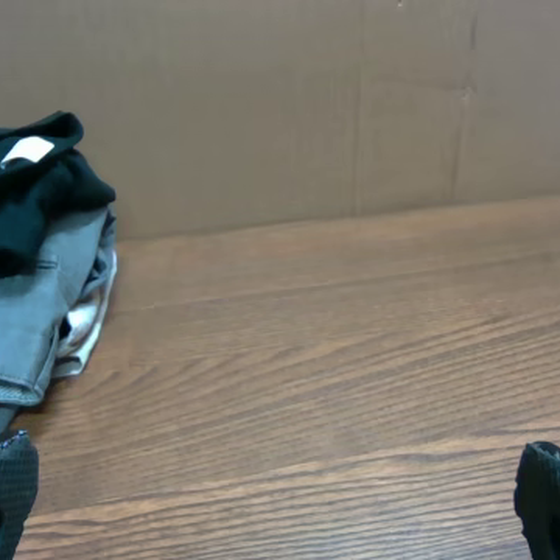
Tell me the sideways distance I'd have to cover to line up with the white label. -> Left by 0.18 m.
Is the gripper going to be short of the white label even after moving 0.6 m in the direction it points? Write 1 for yes and 0 for no. -> 0
